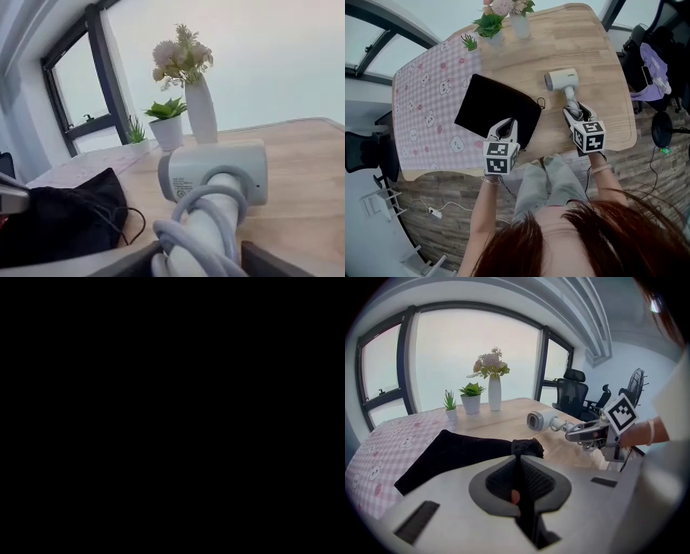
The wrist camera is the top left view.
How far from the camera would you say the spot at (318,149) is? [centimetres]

It's roughly 25.4 cm from the lens.

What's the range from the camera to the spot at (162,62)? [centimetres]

39.3 cm or so.

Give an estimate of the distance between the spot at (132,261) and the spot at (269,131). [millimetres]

My estimate is 494 mm.

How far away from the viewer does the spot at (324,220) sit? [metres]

It's 0.112 m away.

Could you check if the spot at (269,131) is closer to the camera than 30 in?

Yes

